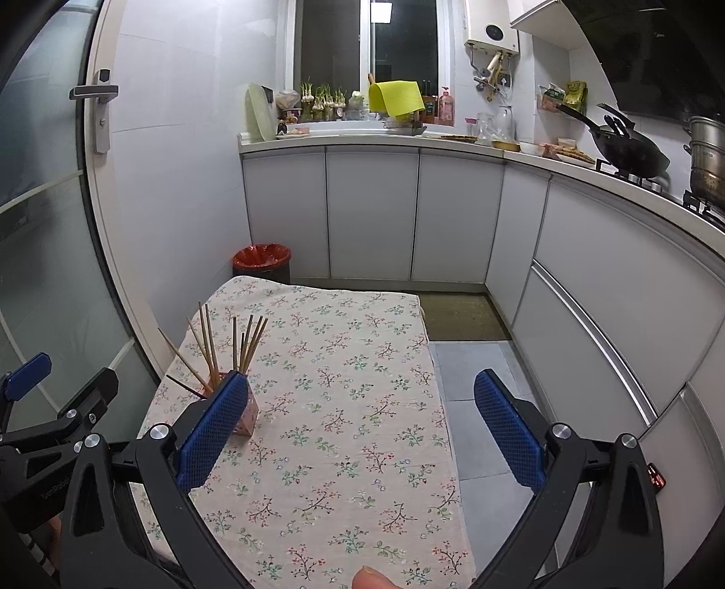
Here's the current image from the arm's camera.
Find the real distance, not the image one, between pixel [447, 333] and pixel [389, 69]. [cm] A rough figure will do. About 163 cm
How far back from the lens is pixel [447, 333], in cm? A rough figure will do. About 115 cm
For pixel [403, 514] and pixel [352, 130], whose distance to the camera is larger? Pixel [352, 130]
How far away from the viewer does pixel [260, 80] sit, in cm? A rough figure will do. About 108 cm
Could you check which is nearer to the camera, pixel [373, 247] or pixel [173, 274]? Pixel [173, 274]
Next, the distance between pixel [403, 514] and pixel [260, 80]. [cm] A rough figure will do. About 175 cm
I'd like to know the distance between pixel [173, 274] and pixel [352, 130]. [cm] A rough figure will do. About 127 cm
